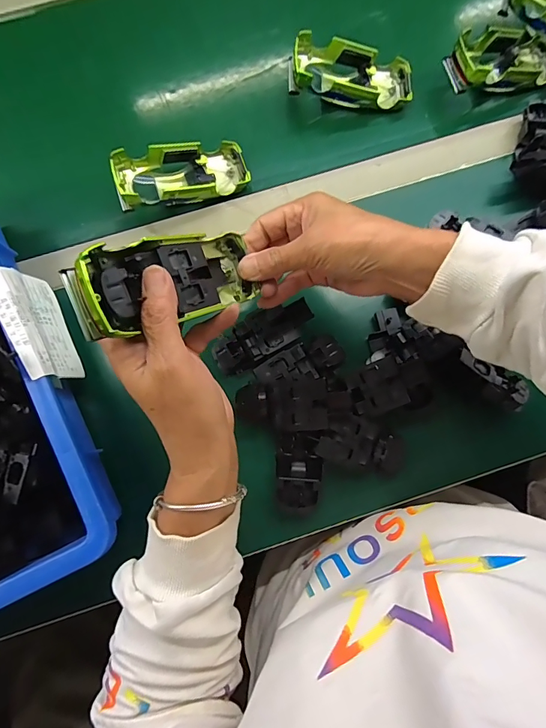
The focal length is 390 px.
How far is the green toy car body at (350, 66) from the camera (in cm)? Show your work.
Edge pixels: (288, 62), (413, 95)
Actual size: about 13.8 cm
Apparent size = sqrt((413 - 288)^2 + (95 - 62)^2) = 129 px
Depth = focal length * actual size / apparent size = 390 * 13.8 / 129 = 41.7 cm
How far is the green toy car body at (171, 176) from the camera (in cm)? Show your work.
Edge pixels: (113, 180), (246, 165)
Actual size: about 13.7 cm
Apparent size = sqrt((246 - 113)^2 + (180 - 165)^2) = 134 px
Depth = focal length * actual size / apparent size = 390 * 13.7 / 134 = 39.9 cm
